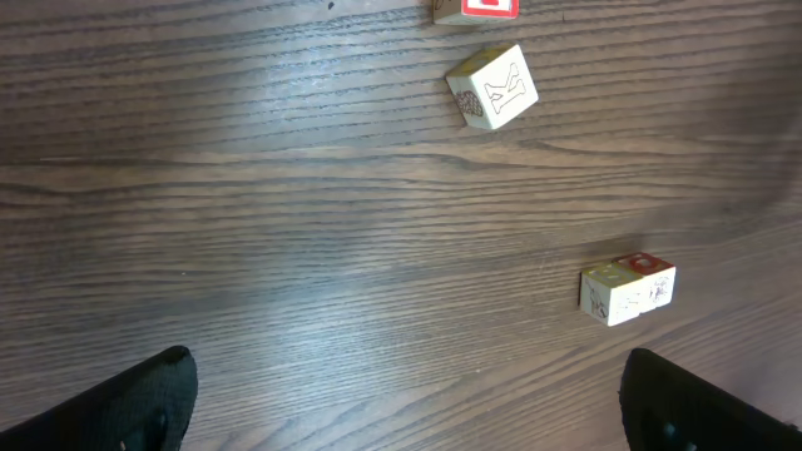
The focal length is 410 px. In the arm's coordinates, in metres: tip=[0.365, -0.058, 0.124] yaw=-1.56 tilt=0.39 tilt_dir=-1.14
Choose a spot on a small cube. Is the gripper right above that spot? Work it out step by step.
Small cube: pixel (491, 83)
Spot straight below the gripper: (312, 218)
Gap right in the picture ≈ 0.084 m
Gap up in the picture ≈ 0.069 m
Picture right, in the arm's axes = (cos(yaw), sin(yaw)) = (cos(-1.56), sin(-1.56)) = (0.011, -1.000)
Picture up, in the arm's axes = (-sin(yaw), cos(yaw)) = (1.000, 0.011)
Move = gap right · picture right + gap up · picture up = 0.084 · (0.011, -1.000) + 0.069 · (1.000, 0.011) = (0.070, -0.083) m
Goal = tip + move = (0.365, -0.058) + (0.070, -0.083) = (0.435, -0.141) m
Distance to move = √(0.070² + (-0.083)²) = 0.109 m
Lined up (within 0.02 m)? 0.109 ≥ 0.02, so no
